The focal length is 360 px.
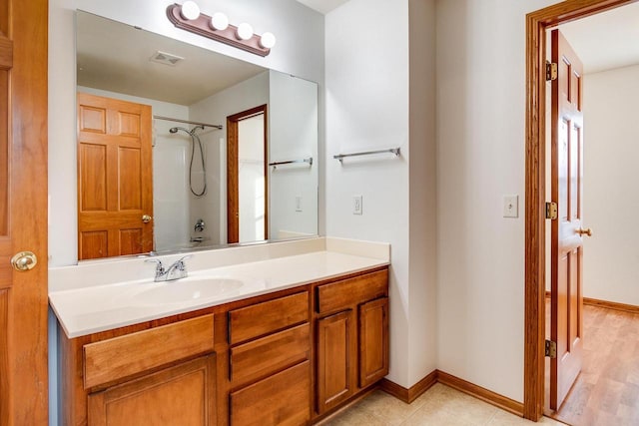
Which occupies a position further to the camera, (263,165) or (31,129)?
(263,165)

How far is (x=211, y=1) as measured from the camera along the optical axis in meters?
1.83

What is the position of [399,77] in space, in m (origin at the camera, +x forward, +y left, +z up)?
(2.00, -0.45, 0.76)

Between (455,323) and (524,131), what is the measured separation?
1.14 m

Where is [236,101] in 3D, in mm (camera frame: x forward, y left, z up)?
(2021, 474, 636)

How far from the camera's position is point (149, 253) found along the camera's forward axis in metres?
1.69

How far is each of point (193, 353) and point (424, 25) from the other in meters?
2.06

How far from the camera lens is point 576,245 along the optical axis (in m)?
2.20

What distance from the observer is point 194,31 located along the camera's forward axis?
1.77m

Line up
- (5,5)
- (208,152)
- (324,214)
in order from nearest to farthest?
1. (5,5)
2. (208,152)
3. (324,214)

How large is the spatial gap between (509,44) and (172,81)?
174cm

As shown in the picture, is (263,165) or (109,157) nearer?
(109,157)

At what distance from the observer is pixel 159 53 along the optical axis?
171 cm

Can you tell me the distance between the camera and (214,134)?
192 cm

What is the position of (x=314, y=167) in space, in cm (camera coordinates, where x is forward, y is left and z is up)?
(242, 4, 31)

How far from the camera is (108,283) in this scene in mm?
1543

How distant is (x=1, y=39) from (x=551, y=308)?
268 centimetres

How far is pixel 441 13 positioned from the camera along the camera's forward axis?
2.11 metres

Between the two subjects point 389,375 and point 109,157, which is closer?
point 109,157

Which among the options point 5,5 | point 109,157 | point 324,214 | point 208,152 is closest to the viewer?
point 5,5

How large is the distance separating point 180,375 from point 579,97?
2.72 meters

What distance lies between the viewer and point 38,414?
49.3 inches

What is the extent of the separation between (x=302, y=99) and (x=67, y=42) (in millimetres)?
1274
